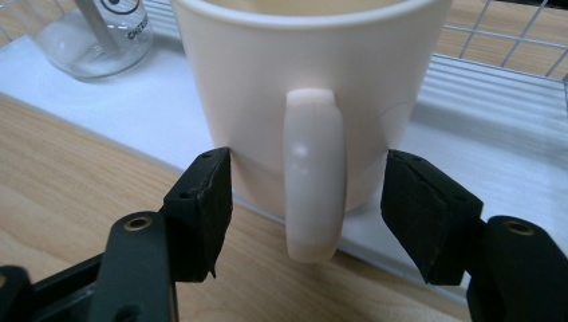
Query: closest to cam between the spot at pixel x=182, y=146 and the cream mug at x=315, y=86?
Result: the cream mug at x=315, y=86
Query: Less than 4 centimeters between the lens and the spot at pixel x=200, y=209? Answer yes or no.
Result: no
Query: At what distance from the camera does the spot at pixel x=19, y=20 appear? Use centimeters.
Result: ~16.5 centimeters
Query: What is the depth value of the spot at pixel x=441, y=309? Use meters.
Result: ~0.120 meters
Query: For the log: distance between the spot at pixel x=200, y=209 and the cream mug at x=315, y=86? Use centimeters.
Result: ~4.0 centimeters
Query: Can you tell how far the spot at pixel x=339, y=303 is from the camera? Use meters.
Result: ~0.124 meters
